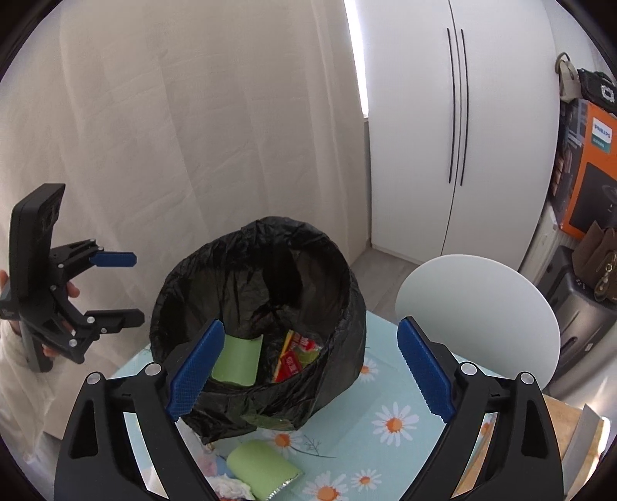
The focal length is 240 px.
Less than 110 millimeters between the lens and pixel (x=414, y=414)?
no

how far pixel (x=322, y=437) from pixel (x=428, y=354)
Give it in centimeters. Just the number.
28

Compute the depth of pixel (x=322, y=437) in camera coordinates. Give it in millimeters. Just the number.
256

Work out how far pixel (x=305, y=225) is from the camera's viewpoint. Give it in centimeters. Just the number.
30

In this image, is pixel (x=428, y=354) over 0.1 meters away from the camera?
no

